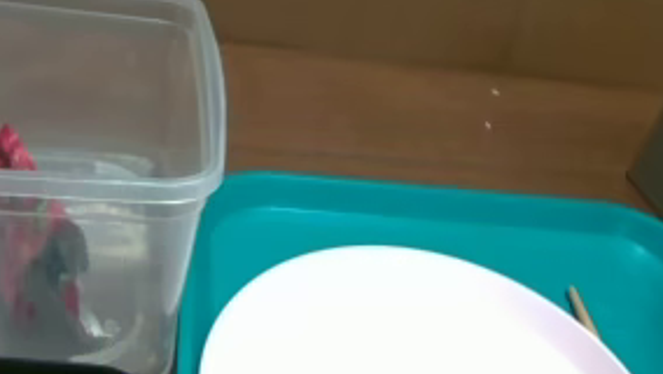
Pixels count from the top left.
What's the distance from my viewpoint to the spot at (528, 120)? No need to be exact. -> I'd say 61 centimeters.
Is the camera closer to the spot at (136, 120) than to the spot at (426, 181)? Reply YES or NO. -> YES.
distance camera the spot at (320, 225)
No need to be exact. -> Depth: 42 centimeters.
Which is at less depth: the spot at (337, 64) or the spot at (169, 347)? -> The spot at (169, 347) is closest.
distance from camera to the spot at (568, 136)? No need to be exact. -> The depth is 59 centimeters.
